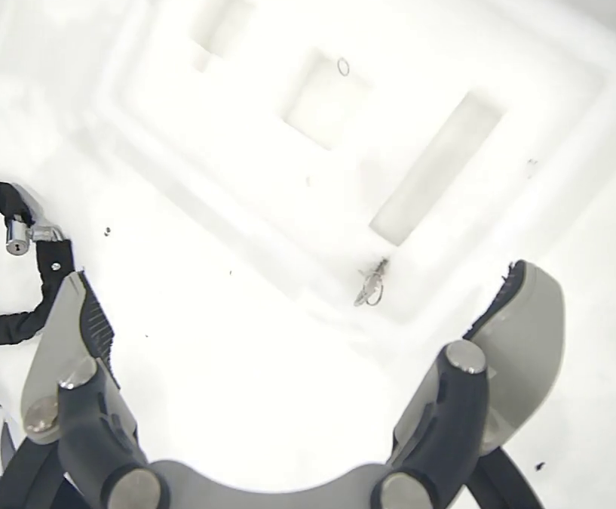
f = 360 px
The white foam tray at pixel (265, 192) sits twenty-four centimetres from the camera.
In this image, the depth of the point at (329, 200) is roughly twenty-three centimetres.
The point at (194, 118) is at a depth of twenty-five centimetres.
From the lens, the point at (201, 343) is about thirty-two centimetres away.
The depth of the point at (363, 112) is twenty-three centimetres.
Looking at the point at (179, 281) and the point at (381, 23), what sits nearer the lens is the point at (381, 23).
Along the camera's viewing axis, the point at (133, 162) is thirty-one centimetres out.
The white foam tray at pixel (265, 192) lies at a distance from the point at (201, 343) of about sixteen centimetres.
